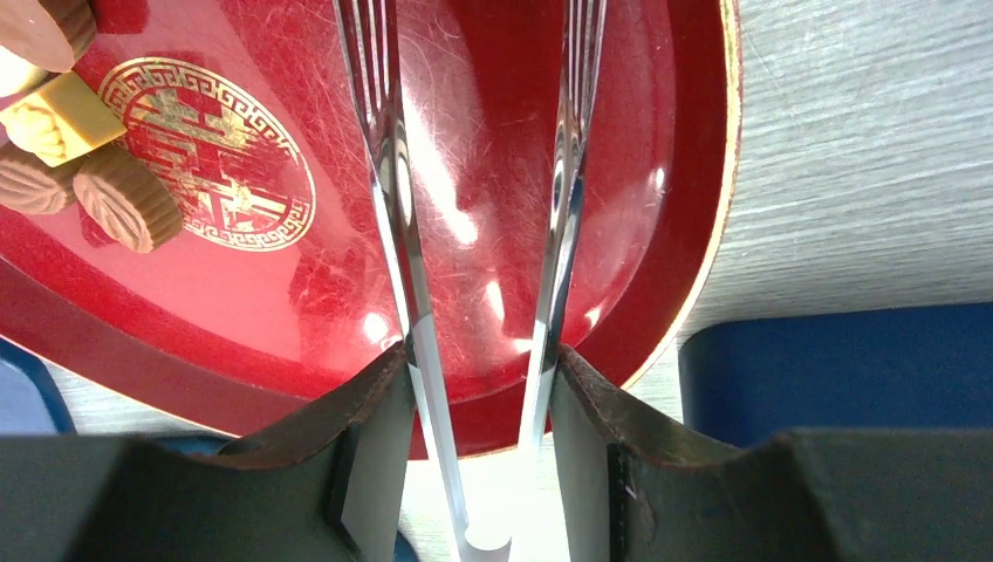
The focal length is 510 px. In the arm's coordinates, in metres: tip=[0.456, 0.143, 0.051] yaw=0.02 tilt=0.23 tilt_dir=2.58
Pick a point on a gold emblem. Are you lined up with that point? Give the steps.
Gold emblem: pixel (209, 139)
Spot straight below the gripper: (501, 271)
Error right in the picture ≈ -0.090 m
Error up in the picture ≈ 0.044 m
Picture right, in the arm's axes = (cos(yaw), sin(yaw)) = (cos(0.02), sin(0.02)) = (1.000, 0.020)
Picture up, in the arm's axes = (-sin(yaw), cos(yaw)) = (-0.020, 1.000)
Move = error right × picture right + error up × picture up = -0.090 × (1.000, 0.020) + 0.044 × (-0.020, 1.000) = (-0.091, 0.042) m
Goal = tip + move = (0.456, 0.143) + (-0.091, 0.042) = (0.365, 0.185) m
Length of the move = √((-0.091)² + 0.042²) = 0.100 m
Lined up (within 0.02 m)? 0.100 ≥ 0.02, so no
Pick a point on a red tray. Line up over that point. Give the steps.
Red tray: pixel (221, 327)
Spot straight below the gripper: (501, 271)
Error right in the picture ≈ -0.130 m
Error up in the picture ≈ -0.055 m
Picture right, in the arm's axes = (cos(yaw), sin(yaw)) = (cos(0.02), sin(0.02)) = (1.000, 0.020)
Picture up, in the arm's axes = (-sin(yaw), cos(yaw)) = (-0.020, 1.000)
Move = error right × picture right + error up × picture up = -0.130 × (1.000, 0.020) + (-0.055) × (-0.020, 1.000) = (-0.129, -0.058) m
Goal = tip + move = (0.456, 0.143) + (-0.129, -0.058) = (0.327, 0.085) m
Length of the move = √((-0.129)² + (-0.058)²) = 0.141 m
Lined up to begin with (within 0.02 m)? 0.141 ≥ 0.02, so no
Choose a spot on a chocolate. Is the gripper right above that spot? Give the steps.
Chocolate: pixel (125, 198)
Spot straight below the gripper: (501, 271)
Error right in the picture ≈ -0.117 m
Error up in the picture ≈ 0.027 m
Picture right, in the arm's axes = (cos(yaw), sin(yaw)) = (cos(0.02), sin(0.02)) = (1.000, 0.020)
Picture up, in the arm's axes = (-sin(yaw), cos(yaw)) = (-0.020, 1.000)
Move = error right × picture right + error up × picture up = -0.117 × (1.000, 0.020) + 0.027 × (-0.020, 1.000) = (-0.118, 0.025) m
Goal = tip + move = (0.456, 0.143) + (-0.118, 0.025) = (0.338, 0.168) m
Length of the move = √((-0.118)² + 0.025²) = 0.121 m
Lined up (within 0.02 m)? 0.121 ≥ 0.02, so no
